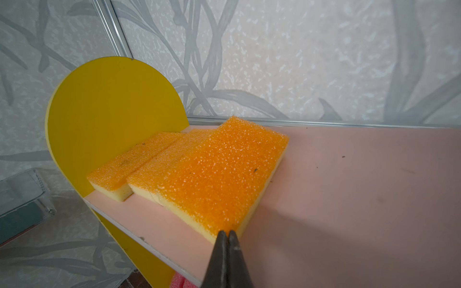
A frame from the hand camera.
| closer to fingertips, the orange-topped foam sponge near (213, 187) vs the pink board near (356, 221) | orange-topped foam sponge |
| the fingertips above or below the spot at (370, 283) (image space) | above |
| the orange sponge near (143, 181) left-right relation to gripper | left |
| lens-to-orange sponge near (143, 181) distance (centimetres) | 16.4 |
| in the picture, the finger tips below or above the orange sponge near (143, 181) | below |
